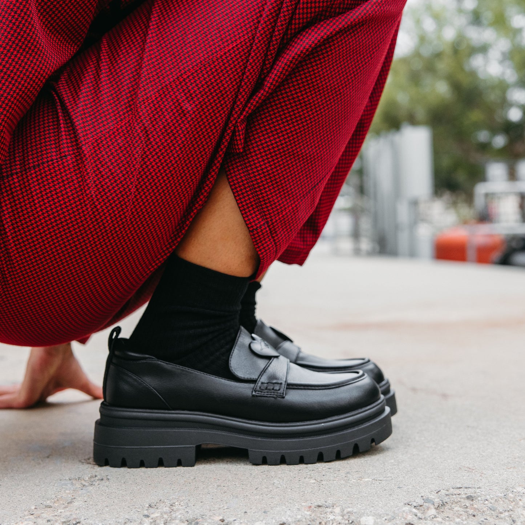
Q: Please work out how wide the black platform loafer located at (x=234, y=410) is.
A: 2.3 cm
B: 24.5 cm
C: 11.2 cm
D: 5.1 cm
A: C
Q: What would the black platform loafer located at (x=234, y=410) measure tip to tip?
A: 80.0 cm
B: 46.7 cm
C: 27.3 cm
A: C
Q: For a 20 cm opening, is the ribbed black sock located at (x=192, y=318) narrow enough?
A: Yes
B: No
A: A
